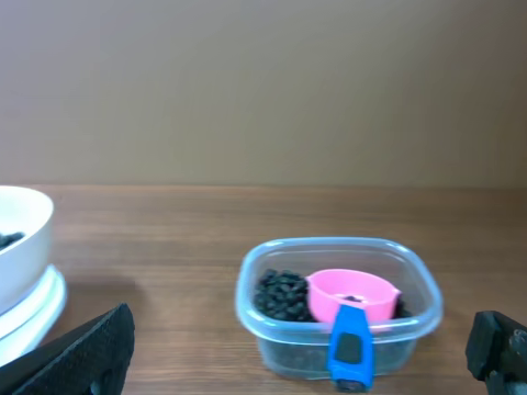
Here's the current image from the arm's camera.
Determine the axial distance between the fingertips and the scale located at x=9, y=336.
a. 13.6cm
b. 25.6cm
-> a
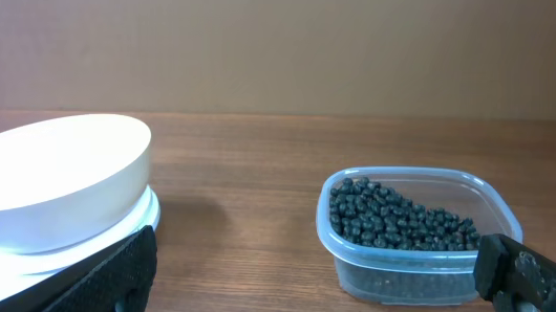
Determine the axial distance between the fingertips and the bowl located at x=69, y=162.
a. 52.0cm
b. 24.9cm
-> b
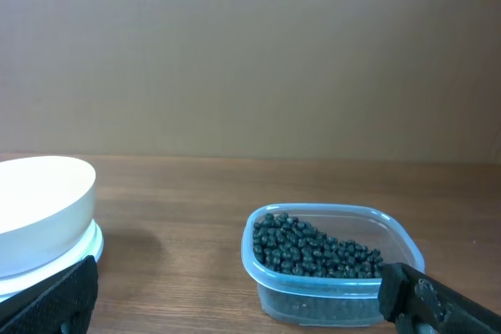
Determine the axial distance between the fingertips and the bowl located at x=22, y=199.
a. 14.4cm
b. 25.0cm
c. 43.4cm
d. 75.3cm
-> b
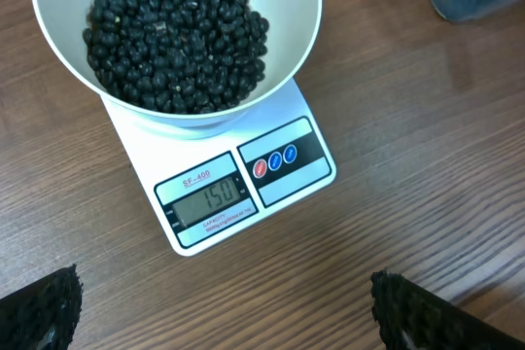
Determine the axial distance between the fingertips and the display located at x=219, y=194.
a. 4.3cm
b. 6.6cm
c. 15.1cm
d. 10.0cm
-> c
